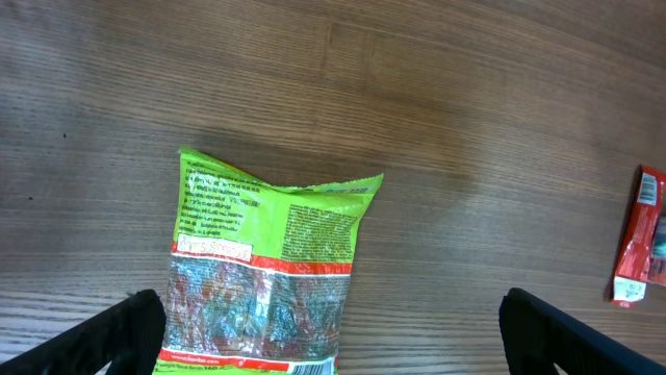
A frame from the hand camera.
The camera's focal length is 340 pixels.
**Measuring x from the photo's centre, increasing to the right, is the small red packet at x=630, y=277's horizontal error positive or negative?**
Positive.

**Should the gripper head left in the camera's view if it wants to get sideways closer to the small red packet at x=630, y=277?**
No.

